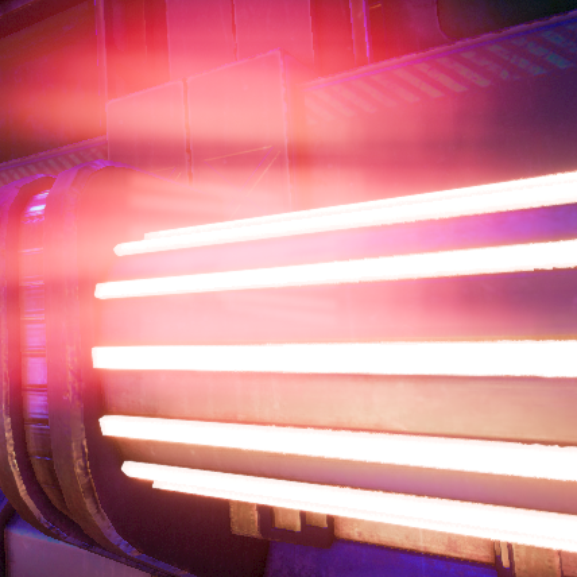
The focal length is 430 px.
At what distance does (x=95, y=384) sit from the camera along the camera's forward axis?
3.30 ft

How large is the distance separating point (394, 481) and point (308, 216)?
0.59m

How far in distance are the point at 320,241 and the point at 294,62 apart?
1192 millimetres

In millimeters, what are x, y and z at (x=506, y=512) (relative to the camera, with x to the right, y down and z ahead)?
(372, 385, 816)

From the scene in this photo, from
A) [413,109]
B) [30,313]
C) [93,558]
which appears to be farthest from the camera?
[93,558]

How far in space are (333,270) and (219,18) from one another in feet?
6.95

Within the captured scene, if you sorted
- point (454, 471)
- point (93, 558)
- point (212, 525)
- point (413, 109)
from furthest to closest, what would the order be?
point (93, 558)
point (413, 109)
point (212, 525)
point (454, 471)

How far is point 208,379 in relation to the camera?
0.93m

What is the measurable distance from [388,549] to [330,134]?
164 centimetres

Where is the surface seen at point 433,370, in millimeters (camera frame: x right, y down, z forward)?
(239, 133, 760)

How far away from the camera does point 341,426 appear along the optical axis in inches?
33.2

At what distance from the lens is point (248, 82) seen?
5.38 feet

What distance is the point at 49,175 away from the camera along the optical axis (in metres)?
1.17

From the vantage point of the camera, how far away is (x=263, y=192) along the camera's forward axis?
163 centimetres

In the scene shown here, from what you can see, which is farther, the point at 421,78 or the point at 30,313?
the point at 421,78

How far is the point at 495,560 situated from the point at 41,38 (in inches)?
166

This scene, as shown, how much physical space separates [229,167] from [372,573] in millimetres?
1659

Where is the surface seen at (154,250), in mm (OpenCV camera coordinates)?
(-339, -98, 1053)

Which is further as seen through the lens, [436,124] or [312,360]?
[436,124]

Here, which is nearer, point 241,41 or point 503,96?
point 503,96

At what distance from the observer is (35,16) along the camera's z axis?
120 inches

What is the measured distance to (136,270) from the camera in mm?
1028

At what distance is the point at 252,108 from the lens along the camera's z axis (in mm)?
1637
